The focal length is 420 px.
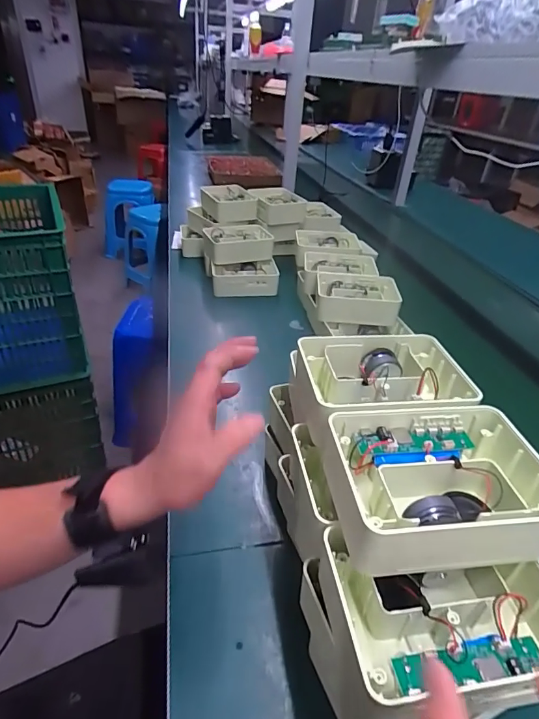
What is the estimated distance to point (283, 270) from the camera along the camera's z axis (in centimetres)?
115.3

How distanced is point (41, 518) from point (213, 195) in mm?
876

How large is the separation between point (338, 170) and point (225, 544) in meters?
2.021

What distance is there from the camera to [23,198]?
1275 mm

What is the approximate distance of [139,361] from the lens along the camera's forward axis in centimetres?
139.5

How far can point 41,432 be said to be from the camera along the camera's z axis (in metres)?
1.233

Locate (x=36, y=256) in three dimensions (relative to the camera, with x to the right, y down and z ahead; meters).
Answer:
(-0.529, -0.234, 0.963)

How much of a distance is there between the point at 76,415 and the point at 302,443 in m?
1.060

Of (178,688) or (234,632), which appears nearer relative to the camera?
(178,688)

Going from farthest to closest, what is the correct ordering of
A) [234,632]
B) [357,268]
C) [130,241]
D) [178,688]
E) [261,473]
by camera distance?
[130,241] > [357,268] > [261,473] > [234,632] > [178,688]

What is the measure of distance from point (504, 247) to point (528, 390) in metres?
1.064

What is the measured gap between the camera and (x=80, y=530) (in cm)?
32.8

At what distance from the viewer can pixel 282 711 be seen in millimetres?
327

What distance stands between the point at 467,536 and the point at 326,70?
129.6cm

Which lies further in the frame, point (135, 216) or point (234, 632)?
point (135, 216)

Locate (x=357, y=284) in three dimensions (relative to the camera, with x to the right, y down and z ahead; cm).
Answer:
(16.1, -13.9, 78.2)

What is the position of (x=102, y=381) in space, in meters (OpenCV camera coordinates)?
(-0.681, 0.092, 1.731)

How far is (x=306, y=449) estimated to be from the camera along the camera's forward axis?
377 mm

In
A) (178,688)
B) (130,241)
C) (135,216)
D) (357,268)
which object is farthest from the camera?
(130,241)

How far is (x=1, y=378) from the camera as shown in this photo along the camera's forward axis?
108.7cm

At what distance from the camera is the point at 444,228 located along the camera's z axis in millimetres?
1744

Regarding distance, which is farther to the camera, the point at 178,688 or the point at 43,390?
the point at 43,390

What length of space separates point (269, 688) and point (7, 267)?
3.198ft
